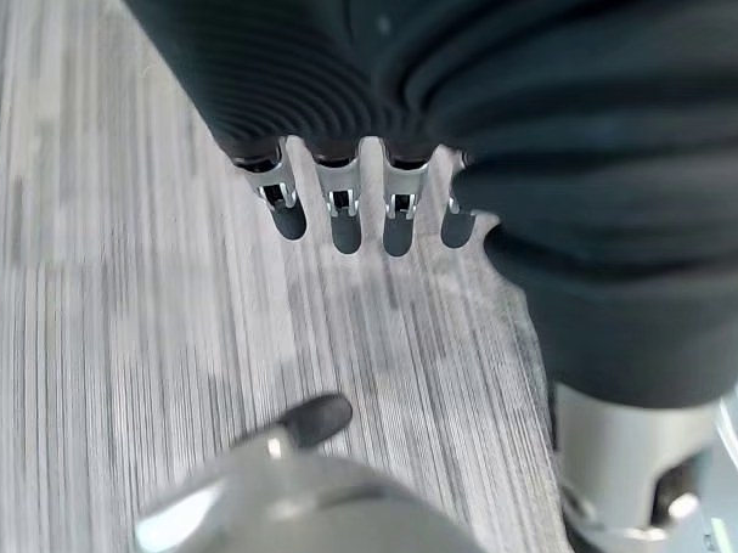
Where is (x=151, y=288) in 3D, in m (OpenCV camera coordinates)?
(-0.289, 0.017, 0.515)

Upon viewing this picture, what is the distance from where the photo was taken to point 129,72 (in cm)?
58.5

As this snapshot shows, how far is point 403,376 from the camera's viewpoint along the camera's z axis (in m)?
0.539

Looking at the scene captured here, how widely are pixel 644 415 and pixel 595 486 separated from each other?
2.3cm

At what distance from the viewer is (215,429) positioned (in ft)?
1.604

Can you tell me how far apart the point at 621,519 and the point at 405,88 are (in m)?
0.094

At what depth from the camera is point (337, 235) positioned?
19.6cm

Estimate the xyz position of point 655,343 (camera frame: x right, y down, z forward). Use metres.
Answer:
(0.045, 0.010, 0.058)

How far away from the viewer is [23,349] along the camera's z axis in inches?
18.55

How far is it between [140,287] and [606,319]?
56.6 cm

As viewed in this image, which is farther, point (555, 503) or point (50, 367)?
point (555, 503)

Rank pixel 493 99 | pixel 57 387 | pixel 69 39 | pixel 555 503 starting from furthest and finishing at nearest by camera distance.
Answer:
pixel 69 39
pixel 555 503
pixel 57 387
pixel 493 99

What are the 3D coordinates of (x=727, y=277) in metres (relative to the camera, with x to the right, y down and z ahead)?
(0.050, 0.000, 0.051)

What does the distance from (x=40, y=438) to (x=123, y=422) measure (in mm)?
89

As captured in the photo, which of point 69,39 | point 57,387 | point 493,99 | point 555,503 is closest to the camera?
point 493,99

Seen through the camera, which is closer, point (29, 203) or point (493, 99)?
point (493, 99)

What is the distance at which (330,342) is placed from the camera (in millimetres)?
538

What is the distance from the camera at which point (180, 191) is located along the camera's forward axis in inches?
21.77

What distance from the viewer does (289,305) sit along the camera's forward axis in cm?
54.2

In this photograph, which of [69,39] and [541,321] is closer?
[541,321]

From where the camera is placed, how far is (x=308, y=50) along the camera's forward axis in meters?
0.064

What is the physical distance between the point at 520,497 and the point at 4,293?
730 millimetres

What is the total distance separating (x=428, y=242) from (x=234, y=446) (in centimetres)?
40.0
